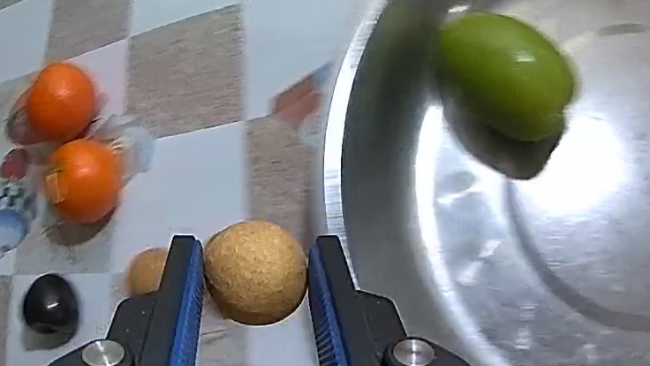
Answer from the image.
Q: Were the wrist camera rolled upside down about its lens axis, would the small orange seen at (82, 177) show up to the left or right of the tan round fruit seen at (253, 261)? Format: JSON
A: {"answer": "right"}
Q: Imagine looking back at the camera from the far side of the scene. Would the small orange seen at (82, 177) be on your right or left compared to the tan round fruit seen at (253, 261)? Format: JSON
A: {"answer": "right"}
Q: Would the small orange seen at (82, 177) take up less of the picture if it were relocated to the tan round fruit seen at (253, 261)'s position? Format: JSON
A: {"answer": "no"}
